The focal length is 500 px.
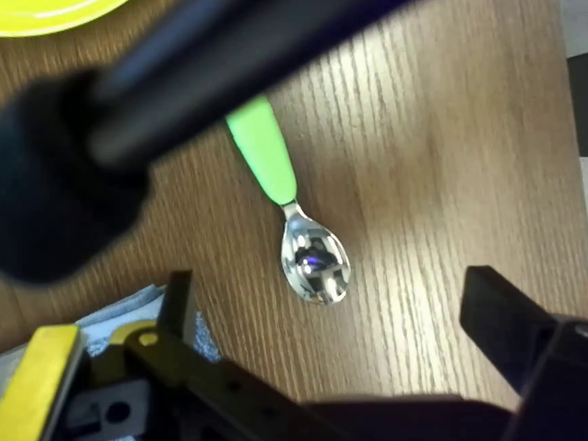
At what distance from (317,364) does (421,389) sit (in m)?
0.06

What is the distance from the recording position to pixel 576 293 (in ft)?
0.87

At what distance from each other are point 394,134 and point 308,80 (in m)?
0.05

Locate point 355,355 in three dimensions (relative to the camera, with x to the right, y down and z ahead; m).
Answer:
(0.031, 0.070, 0.260)

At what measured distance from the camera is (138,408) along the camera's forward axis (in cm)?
10.7

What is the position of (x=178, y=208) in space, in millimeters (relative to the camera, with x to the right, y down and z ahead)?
(-57, -6, 241)

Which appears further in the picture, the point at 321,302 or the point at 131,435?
the point at 321,302

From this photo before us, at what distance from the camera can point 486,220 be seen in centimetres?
25.7

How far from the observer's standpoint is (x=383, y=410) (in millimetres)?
97

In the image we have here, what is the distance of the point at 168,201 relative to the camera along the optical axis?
24.0 centimetres

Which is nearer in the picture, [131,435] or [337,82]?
[131,435]

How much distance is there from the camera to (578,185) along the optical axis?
0.851 feet

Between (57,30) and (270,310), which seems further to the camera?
(270,310)

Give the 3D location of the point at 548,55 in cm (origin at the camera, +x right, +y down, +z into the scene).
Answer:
(11.9, -7.8, 24.9)

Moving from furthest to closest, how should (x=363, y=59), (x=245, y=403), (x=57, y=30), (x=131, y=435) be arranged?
(x=363, y=59) → (x=57, y=30) → (x=131, y=435) → (x=245, y=403)

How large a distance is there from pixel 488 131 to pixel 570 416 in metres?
0.18

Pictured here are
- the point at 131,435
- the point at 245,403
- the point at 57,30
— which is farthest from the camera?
the point at 57,30

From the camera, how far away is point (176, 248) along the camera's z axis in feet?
0.80

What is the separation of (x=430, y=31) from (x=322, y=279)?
127 mm

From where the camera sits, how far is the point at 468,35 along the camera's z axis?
0.24 metres

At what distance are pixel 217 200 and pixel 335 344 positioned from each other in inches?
3.76

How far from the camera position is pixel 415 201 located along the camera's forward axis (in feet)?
0.83

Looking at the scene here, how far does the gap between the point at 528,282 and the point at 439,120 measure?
94 mm
